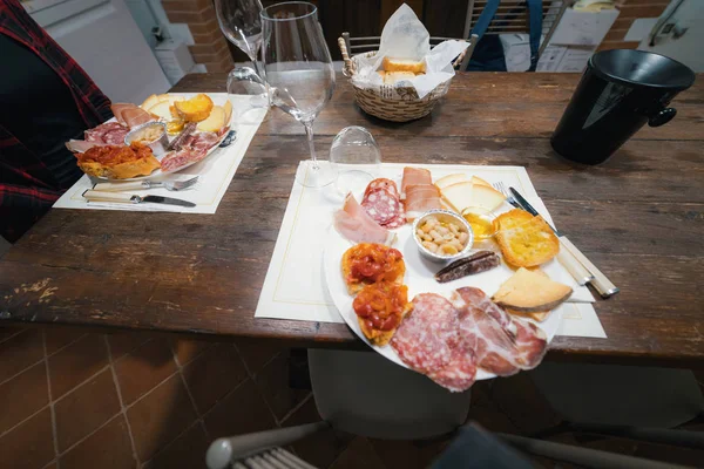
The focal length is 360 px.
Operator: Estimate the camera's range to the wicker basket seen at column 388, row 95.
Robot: 67.1cm
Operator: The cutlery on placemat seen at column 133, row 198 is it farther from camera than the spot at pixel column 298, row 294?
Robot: yes
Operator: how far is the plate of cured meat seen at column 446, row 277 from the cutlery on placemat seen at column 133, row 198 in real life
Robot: 51.7cm
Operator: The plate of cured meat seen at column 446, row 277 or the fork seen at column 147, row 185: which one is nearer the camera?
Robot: the plate of cured meat
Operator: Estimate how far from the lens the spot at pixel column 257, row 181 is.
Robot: 63.0cm
